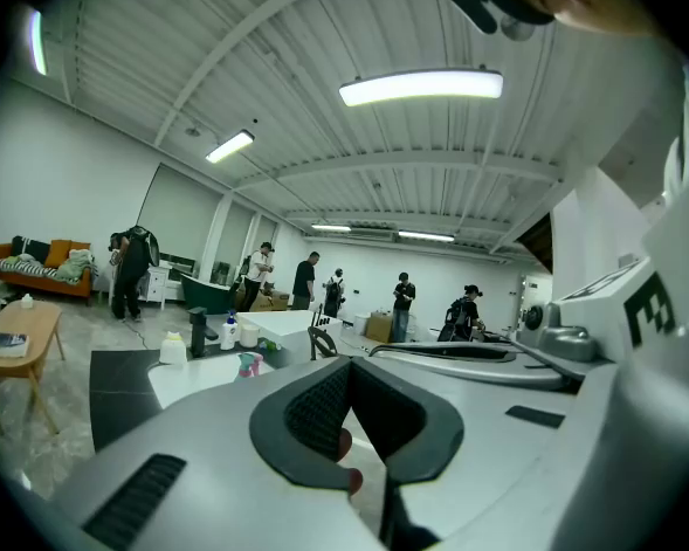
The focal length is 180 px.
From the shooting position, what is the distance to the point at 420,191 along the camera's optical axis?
8.193ft

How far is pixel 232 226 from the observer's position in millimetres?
3648

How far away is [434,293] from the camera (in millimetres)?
4075

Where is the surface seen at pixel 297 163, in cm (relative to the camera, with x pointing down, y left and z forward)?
(-176.6, 73.9, 244.6)

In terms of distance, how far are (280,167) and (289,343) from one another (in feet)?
9.020

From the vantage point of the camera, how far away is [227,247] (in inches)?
143.60

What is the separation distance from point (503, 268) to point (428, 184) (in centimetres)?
322.9

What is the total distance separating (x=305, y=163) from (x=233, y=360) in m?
2.752

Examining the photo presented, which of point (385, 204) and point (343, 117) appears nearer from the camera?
point (343, 117)

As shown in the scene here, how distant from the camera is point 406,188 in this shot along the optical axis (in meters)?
2.537

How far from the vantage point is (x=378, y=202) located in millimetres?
3224

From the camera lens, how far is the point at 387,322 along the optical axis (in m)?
3.836

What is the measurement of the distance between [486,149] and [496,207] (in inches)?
62.32

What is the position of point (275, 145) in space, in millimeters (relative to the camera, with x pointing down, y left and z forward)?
(-1834, 980, 2063)

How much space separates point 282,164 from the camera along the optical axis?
8.253 feet

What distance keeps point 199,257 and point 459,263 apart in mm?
6000

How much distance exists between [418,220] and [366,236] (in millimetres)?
1608

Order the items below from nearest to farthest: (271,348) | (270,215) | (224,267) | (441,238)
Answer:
1. (271,348)
2. (441,238)
3. (224,267)
4. (270,215)

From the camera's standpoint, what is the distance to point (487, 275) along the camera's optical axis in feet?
12.003

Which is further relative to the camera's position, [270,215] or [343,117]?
[270,215]

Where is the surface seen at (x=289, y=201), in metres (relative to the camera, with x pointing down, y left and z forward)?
(-1.746, 1.304, 3.893)

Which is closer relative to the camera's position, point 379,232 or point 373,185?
point 373,185

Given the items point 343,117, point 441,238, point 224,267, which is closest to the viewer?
point 343,117
